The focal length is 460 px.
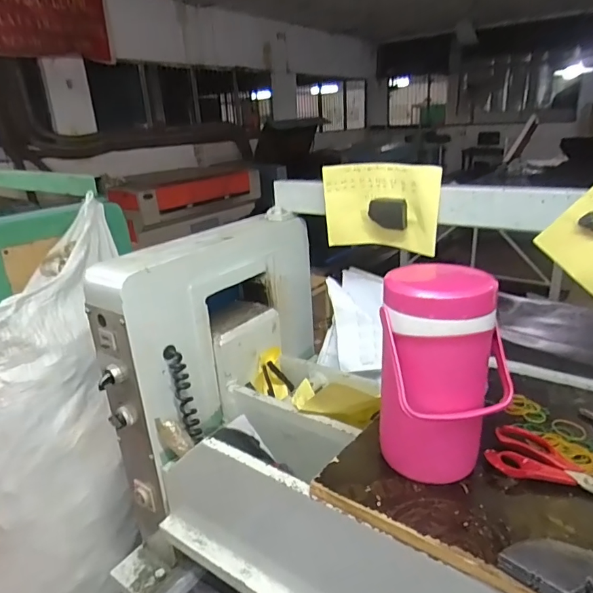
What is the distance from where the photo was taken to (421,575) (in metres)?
0.50

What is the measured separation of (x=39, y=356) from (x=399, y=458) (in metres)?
0.80

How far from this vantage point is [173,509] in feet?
2.54

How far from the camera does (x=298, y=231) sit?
97.8 cm

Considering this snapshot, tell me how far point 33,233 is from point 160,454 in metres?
0.75

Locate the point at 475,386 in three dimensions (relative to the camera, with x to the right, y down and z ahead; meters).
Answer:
(0.200, 0.100, 0.511)

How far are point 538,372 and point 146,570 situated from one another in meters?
0.79

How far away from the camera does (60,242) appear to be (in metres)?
1.22

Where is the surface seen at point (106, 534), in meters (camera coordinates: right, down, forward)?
(-0.448, 0.562, 1.093)

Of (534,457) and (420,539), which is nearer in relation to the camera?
(420,539)

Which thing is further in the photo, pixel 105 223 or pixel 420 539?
pixel 105 223

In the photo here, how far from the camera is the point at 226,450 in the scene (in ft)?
2.07

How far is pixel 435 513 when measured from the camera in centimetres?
48.5

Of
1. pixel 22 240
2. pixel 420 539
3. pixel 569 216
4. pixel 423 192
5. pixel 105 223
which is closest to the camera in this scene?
pixel 420 539

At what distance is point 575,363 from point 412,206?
3.408 ft

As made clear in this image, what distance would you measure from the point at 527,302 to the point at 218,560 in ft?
5.73

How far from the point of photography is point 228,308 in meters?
0.94

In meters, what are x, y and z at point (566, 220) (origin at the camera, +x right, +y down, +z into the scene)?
(0.393, -0.111, 0.662)

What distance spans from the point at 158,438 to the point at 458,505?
467mm

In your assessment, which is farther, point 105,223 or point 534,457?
point 105,223

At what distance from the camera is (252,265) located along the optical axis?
87.4cm

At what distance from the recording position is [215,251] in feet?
2.56

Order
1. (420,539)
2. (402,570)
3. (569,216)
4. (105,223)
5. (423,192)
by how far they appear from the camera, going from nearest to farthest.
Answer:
(420,539), (402,570), (569,216), (423,192), (105,223)
